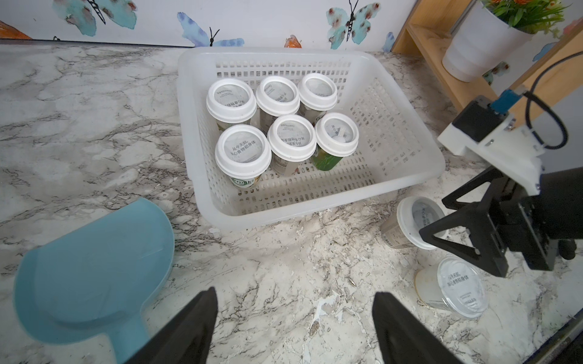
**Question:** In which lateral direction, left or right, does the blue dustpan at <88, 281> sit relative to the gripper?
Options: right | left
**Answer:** left

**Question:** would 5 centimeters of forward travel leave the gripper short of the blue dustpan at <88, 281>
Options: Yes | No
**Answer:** Yes

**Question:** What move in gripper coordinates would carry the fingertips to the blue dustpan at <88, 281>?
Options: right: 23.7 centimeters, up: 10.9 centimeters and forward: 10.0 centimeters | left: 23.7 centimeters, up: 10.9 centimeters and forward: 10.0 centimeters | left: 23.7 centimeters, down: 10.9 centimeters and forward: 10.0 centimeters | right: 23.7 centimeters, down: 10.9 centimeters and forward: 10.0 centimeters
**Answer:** left: 23.7 centimeters, down: 10.9 centimeters and forward: 10.0 centimeters

